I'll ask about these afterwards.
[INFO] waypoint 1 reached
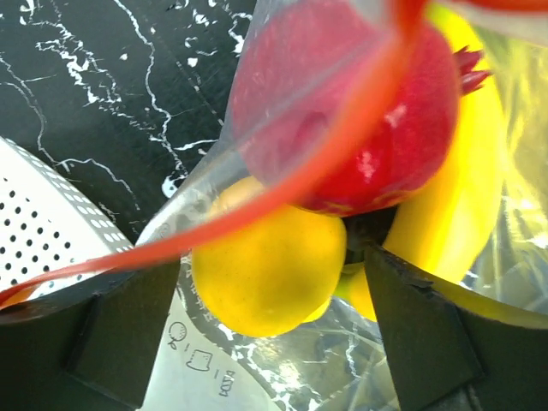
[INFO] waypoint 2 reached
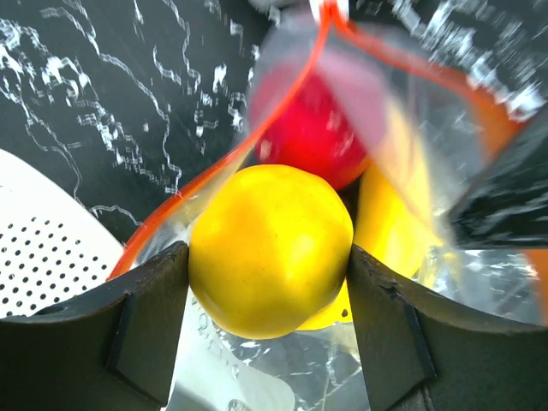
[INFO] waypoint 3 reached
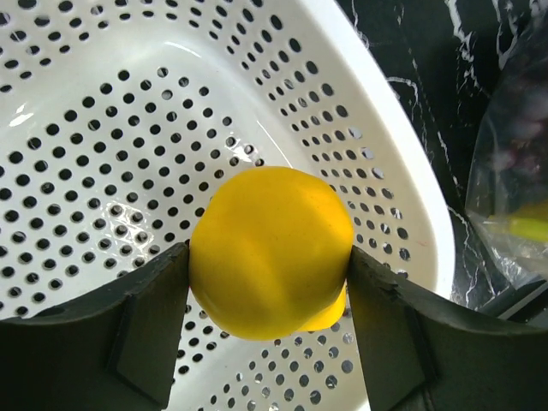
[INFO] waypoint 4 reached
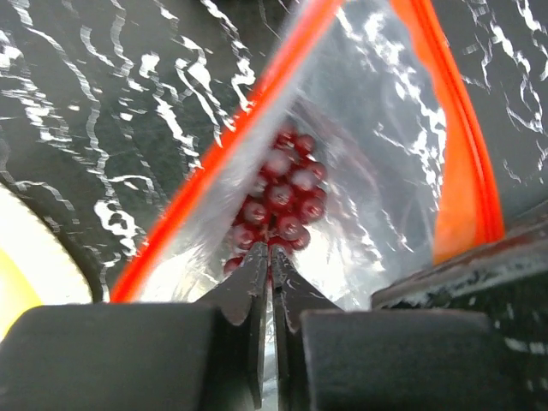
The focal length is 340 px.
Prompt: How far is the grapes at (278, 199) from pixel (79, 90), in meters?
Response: 0.215 m.

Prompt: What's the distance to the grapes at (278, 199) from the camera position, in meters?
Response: 0.276 m.

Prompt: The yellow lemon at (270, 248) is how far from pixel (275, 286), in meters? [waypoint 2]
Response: 0.014 m.

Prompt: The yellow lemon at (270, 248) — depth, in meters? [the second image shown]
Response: 0.122 m.

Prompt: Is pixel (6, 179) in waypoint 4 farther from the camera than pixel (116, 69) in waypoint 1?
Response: Yes.

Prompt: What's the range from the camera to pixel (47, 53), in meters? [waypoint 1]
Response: 0.234 m.

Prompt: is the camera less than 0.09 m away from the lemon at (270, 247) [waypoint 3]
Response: No.

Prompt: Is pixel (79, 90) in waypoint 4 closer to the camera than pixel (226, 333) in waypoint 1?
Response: No.

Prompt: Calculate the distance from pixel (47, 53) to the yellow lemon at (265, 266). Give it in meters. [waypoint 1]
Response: 0.224 m.

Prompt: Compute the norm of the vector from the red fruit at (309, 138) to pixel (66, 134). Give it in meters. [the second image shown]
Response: 0.232 m.

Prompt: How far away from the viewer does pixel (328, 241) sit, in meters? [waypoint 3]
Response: 0.128 m.

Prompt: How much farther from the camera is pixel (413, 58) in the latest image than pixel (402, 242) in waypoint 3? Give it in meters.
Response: 0.150 m.

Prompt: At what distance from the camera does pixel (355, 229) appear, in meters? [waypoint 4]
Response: 0.326 m.

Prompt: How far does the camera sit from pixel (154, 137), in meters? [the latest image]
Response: 0.313 m.

